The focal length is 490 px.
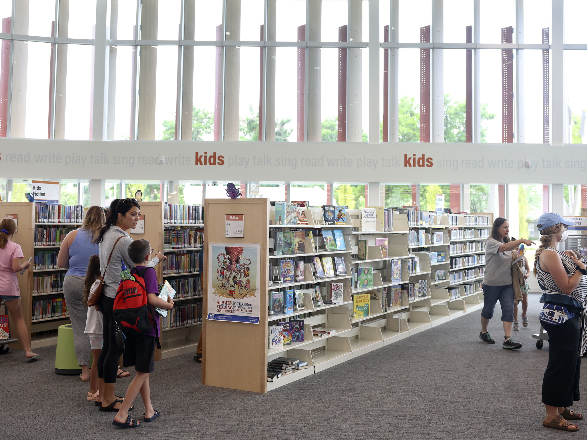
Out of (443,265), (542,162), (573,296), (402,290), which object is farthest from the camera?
(542,162)

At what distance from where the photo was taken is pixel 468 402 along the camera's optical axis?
14.6 ft

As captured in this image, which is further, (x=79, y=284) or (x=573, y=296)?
(x=79, y=284)

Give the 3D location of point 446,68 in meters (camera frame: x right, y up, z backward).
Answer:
(4.09, 4.06, -13.05)

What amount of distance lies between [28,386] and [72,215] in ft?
8.98

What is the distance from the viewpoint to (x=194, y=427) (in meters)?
3.76

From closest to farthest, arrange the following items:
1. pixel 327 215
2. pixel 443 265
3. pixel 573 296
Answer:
pixel 573 296 < pixel 327 215 < pixel 443 265

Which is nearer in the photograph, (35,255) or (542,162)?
(35,255)

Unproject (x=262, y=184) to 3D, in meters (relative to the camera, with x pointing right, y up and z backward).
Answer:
(-0.80, 0.92, -12.48)

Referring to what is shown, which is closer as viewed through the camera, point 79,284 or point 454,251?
point 79,284

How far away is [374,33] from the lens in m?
12.6

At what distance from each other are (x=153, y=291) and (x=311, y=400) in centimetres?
184

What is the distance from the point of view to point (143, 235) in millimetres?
5809

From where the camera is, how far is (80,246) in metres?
4.64

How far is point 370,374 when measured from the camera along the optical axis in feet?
17.7

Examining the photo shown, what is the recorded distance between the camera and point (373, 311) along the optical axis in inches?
270

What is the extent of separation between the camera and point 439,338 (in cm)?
739

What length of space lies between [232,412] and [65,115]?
10625 millimetres

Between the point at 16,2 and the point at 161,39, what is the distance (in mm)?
3694

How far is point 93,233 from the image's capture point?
4.41m

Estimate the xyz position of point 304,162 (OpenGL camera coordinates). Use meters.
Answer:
(0.26, 1.39, -11.89)

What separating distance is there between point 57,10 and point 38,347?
31.8 ft

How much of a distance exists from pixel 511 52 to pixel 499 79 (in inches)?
28.9
